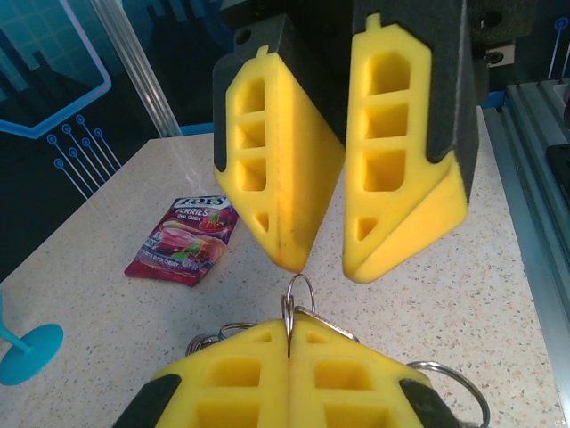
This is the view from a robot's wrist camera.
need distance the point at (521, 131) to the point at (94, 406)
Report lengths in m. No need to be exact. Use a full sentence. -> The point at (521, 131) and the point at (94, 406) sit about 0.63 m from each other.
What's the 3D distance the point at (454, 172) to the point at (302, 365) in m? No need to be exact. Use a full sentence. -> The point at (454, 172) and the point at (302, 365) are 0.05 m apart.
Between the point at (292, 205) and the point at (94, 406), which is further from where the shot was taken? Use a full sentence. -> In this photo, of the point at (94, 406) and the point at (292, 205), the more distant one is the point at (94, 406).
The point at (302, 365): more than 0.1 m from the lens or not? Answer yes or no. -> No.
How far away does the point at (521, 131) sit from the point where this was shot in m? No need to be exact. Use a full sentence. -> Looking through the camera, the point at (521, 131) is about 0.50 m away.
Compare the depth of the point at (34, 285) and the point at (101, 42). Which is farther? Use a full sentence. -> Between the point at (34, 285) and the point at (101, 42), the one lying at greater depth is the point at (101, 42).
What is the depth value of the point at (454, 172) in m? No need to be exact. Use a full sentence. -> In this image, the depth of the point at (454, 172) is roughly 0.07 m.
